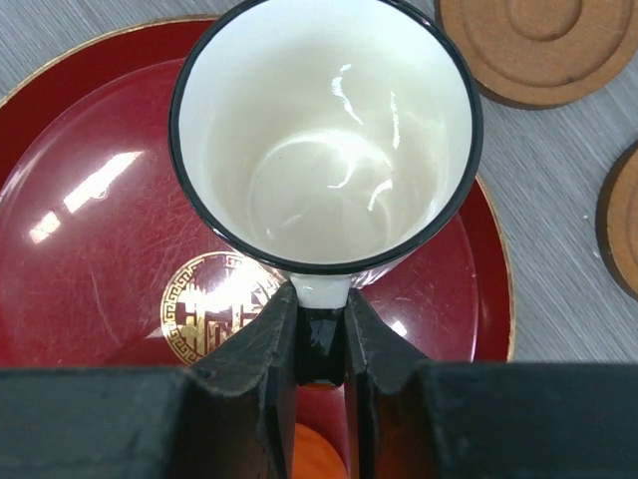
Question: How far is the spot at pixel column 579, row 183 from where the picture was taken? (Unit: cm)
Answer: 23.3 centimetres

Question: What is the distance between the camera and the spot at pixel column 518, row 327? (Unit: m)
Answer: 0.238 metres

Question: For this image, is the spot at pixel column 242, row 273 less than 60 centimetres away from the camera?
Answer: yes

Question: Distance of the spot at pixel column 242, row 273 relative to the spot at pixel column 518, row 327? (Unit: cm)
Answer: 15.7 centimetres

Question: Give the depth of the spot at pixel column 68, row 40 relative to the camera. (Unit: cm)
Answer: 23.7 centimetres

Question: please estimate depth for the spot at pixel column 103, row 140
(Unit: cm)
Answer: 23.5 centimetres

